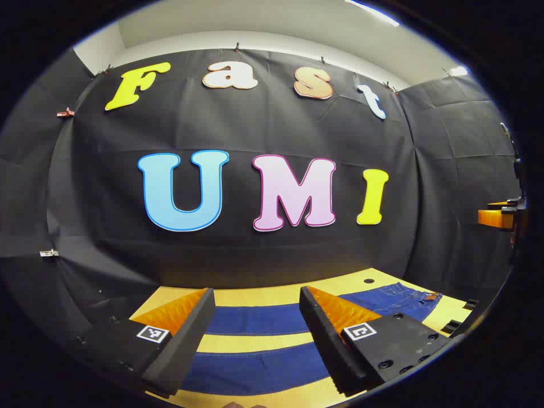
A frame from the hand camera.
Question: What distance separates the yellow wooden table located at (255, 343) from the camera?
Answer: 35.0 centimeters.

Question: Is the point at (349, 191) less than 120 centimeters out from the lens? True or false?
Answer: True.

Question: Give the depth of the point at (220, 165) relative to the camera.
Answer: 55.7 centimeters.

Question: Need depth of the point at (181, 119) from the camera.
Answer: 51.4 centimeters.

